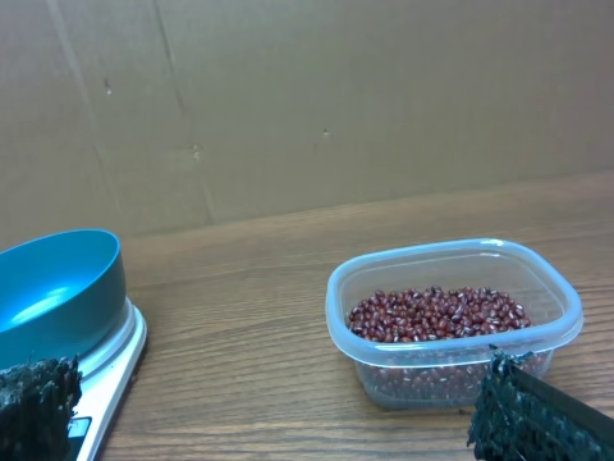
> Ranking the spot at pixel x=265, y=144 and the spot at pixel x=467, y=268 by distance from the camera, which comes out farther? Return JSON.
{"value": "spot at pixel x=265, y=144"}
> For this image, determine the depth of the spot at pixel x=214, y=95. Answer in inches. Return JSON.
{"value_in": 22.1}
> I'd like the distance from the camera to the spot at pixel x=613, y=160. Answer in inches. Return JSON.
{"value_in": 23.8}
